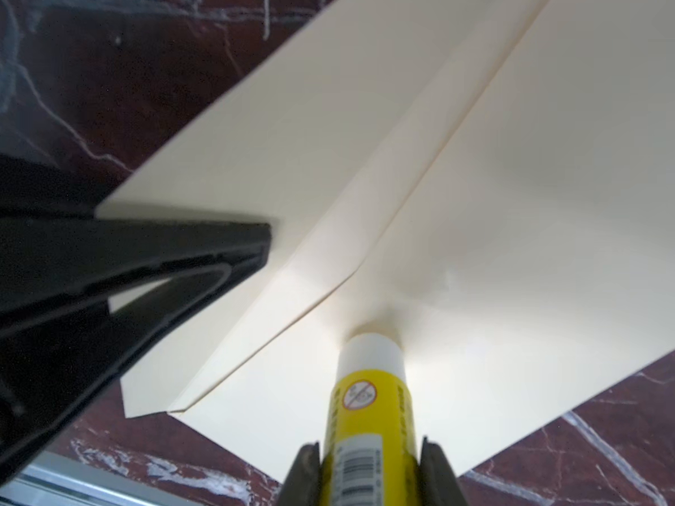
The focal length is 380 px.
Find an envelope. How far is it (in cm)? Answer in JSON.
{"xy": [627, 177], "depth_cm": 10.0}
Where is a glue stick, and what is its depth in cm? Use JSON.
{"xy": [371, 405], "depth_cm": 10.1}
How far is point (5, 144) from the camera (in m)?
0.12
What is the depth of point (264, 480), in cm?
18.3
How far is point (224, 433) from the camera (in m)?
0.17
